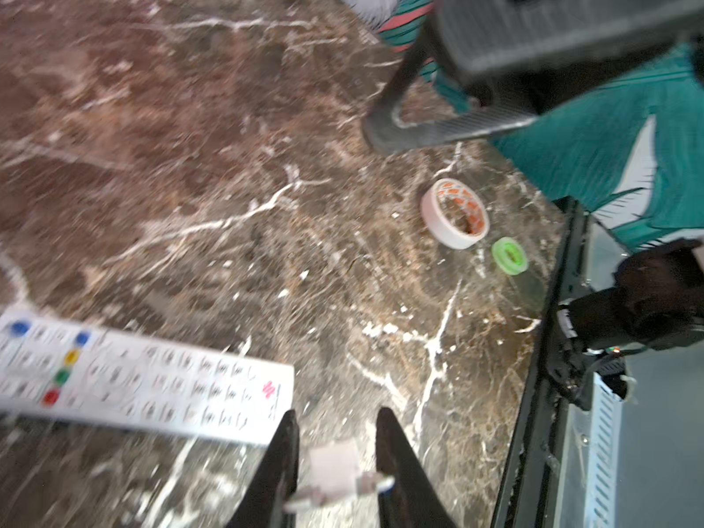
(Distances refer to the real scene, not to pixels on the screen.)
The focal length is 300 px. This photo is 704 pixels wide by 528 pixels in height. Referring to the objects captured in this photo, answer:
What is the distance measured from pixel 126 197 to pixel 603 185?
0.74m

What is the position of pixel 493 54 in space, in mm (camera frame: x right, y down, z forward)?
(31, -42, 65)

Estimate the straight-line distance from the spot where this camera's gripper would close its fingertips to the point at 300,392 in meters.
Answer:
0.16

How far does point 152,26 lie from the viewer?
1.080ft

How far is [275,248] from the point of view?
0.926ft

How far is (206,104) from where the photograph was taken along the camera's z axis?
316 mm

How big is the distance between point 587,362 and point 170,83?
58.2 centimetres

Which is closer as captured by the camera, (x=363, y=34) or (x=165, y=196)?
(x=165, y=196)

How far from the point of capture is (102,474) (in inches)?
6.87

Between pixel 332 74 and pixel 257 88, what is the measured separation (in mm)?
137

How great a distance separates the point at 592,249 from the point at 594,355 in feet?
0.75

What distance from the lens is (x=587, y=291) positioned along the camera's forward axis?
466mm

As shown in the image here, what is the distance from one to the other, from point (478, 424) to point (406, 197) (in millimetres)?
254

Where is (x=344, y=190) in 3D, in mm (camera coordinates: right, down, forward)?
(-10, -83, 353)

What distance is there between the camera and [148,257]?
0.23 meters

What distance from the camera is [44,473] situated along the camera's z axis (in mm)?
164

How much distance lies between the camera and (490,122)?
0.434 feet

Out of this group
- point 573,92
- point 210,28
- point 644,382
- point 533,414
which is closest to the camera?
point 573,92

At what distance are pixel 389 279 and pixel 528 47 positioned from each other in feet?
0.88

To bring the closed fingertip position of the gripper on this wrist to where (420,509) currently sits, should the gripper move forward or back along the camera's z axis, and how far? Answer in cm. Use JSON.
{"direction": "back", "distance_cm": 3.4}

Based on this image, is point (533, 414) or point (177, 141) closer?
point (177, 141)

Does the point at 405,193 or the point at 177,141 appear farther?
the point at 405,193

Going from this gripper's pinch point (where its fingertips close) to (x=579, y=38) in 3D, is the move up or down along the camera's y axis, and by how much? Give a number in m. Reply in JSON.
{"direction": "up", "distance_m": 0.093}

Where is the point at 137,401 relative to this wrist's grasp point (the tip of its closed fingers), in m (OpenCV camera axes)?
(-0.127, 0.032, 0.084)

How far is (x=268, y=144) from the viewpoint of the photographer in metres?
0.33

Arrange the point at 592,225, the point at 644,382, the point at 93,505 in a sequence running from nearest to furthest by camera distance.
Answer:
the point at 93,505 < the point at 644,382 < the point at 592,225

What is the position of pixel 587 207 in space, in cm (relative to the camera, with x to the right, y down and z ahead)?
(46.0, -10.4, 60.5)
